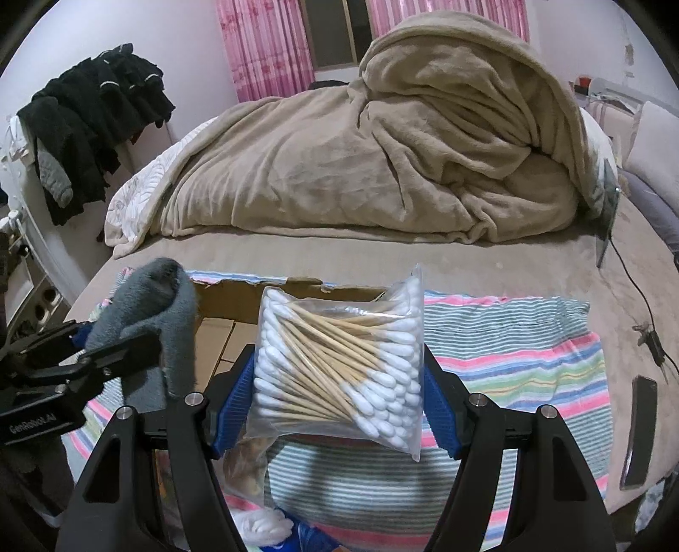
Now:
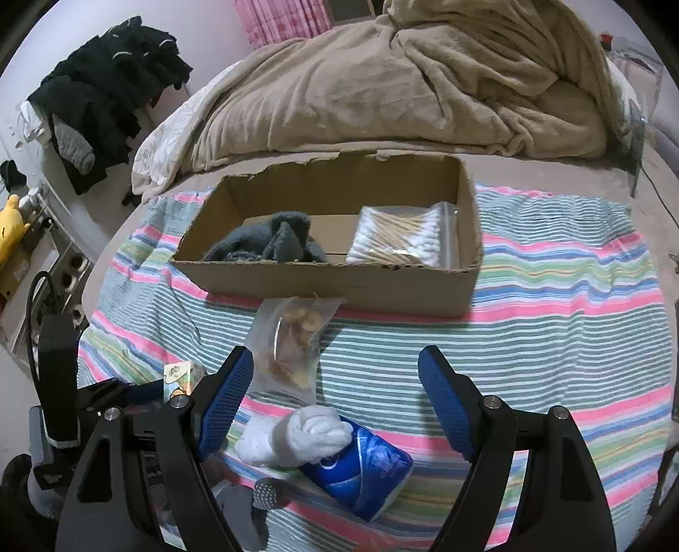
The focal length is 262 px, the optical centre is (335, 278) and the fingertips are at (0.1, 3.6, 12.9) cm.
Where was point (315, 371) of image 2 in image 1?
[264, 479]
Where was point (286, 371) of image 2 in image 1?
[238, 481]
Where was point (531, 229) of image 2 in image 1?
[476, 341]
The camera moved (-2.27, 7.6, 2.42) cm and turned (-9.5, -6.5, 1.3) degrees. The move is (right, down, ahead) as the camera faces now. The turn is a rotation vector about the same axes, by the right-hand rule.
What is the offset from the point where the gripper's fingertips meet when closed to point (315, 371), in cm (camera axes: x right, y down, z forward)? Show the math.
Same point in image 1: (264, 479)
Lens distortion: too large to triangulate
Estimated depth ≈ 17.3 cm
Right of the camera ≈ -1.3 cm
Down from the camera ≈ 6.4 cm
From the fingertips = (right, down, depth) - fingertips = (-1.3, 6.4, 17.3) - (0.1, 3.6, 12.9) = (-1.4, 2.8, 4.4) cm
Is that point where the fingertips would close? no
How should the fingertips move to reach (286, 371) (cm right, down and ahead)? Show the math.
Same point in image 1: (238, 481)
Lens distortion: too large to triangulate
Estimated depth ≈ 15.5 cm
Right of the camera ≈ -3.1 cm
Down from the camera ≈ 5.8 cm
From the fingertips = (right, down, depth) - fingertips = (-3.1, 5.8, 15.5) - (0.1, 3.6, 12.9) = (-3.2, 2.2, 2.6) cm
Is that point where the fingertips would close? no
